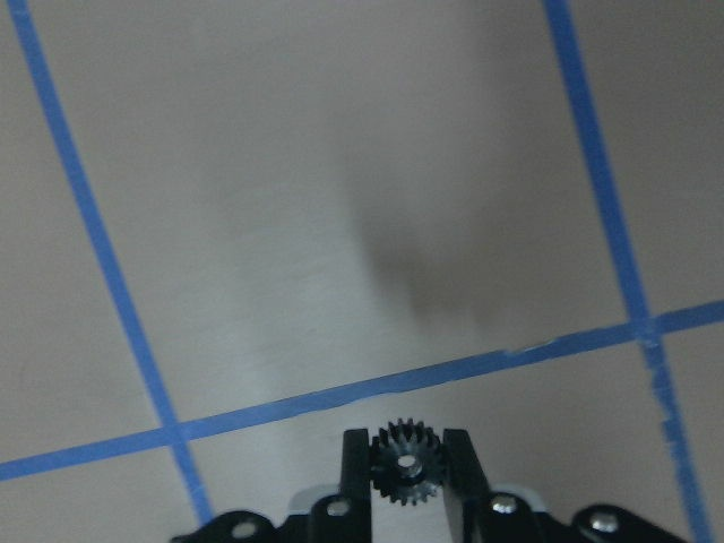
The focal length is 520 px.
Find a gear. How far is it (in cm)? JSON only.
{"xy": [408, 458], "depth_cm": 14.7}
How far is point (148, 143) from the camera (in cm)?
24.5
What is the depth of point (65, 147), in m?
0.249
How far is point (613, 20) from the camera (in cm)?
21.9
